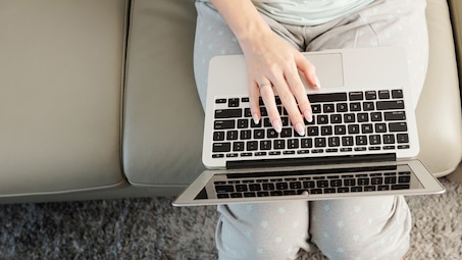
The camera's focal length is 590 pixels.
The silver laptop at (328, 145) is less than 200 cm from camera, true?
yes

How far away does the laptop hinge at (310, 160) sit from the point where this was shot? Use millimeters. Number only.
925

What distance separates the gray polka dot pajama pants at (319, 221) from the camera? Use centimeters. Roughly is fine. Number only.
102

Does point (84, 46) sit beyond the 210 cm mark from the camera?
no

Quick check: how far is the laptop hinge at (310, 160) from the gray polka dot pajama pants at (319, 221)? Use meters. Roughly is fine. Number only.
0.15

